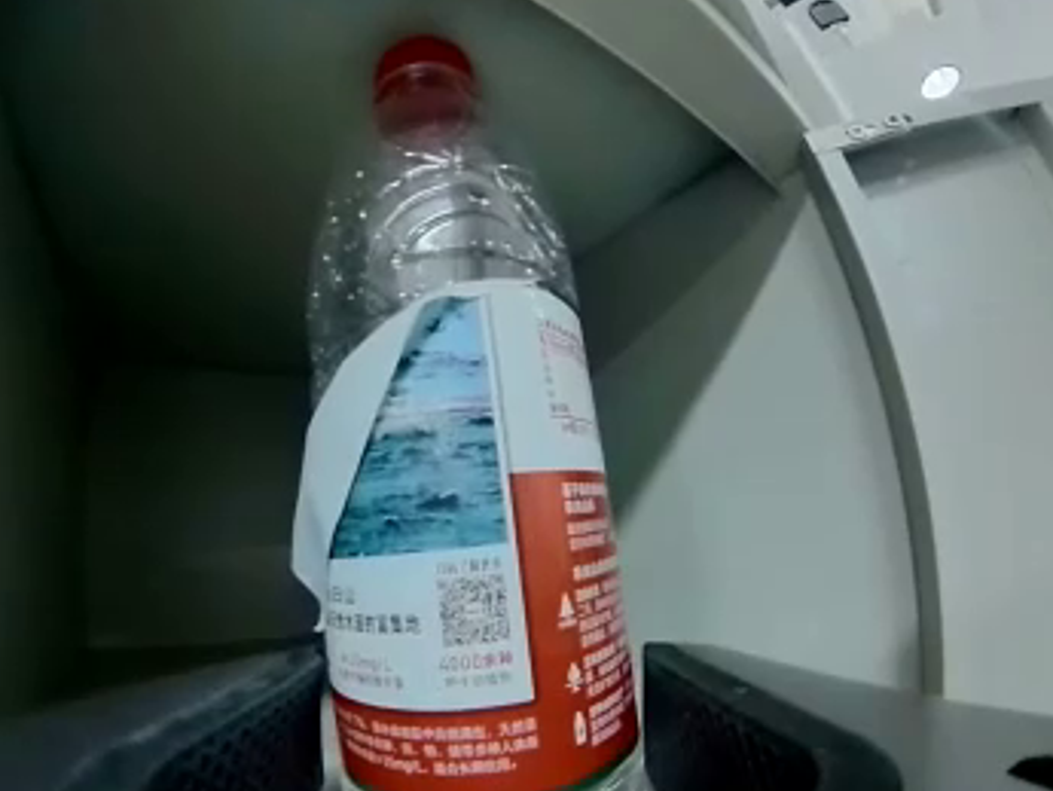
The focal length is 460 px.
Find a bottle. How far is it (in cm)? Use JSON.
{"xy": [477, 658], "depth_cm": 6.1}
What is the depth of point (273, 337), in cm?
32.1
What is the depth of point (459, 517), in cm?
6.6
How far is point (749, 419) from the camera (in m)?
0.178
